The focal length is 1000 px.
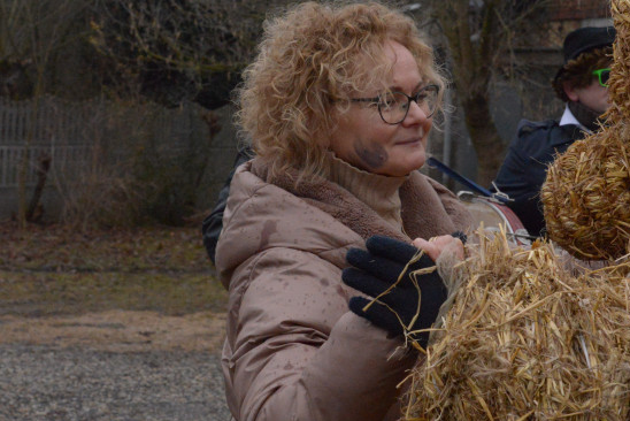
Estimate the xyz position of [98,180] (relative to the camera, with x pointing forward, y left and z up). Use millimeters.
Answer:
(15462, 3251, 465)

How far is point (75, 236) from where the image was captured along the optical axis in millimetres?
15055

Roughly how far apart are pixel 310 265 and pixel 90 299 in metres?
9.27

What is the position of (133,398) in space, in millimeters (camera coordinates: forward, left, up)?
(7104, 1245, -1301)

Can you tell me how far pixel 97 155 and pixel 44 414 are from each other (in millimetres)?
9589

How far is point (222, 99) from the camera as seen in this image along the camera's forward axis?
17995mm

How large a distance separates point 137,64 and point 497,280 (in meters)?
16.5

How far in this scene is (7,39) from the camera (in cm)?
1726

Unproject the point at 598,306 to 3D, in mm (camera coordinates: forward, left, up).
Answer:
(1342, -388, -132)

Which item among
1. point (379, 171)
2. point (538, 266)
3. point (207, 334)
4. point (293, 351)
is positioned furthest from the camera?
point (207, 334)

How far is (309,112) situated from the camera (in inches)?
83.3

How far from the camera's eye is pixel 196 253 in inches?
569

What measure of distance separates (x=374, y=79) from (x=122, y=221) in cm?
1413

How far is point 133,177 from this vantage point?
16.1 metres

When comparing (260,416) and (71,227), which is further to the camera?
(71,227)

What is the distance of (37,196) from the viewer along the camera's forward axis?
1605 centimetres

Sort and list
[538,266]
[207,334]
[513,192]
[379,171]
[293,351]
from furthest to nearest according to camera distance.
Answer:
[207,334], [513,192], [379,171], [293,351], [538,266]

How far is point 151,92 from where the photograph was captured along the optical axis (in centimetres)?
1825

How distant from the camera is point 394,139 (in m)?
2.09

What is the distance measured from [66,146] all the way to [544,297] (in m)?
15.5

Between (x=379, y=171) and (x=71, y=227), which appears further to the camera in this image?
(x=71, y=227)

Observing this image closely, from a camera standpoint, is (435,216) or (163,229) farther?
(163,229)

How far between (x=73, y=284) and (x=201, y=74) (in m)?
5.56
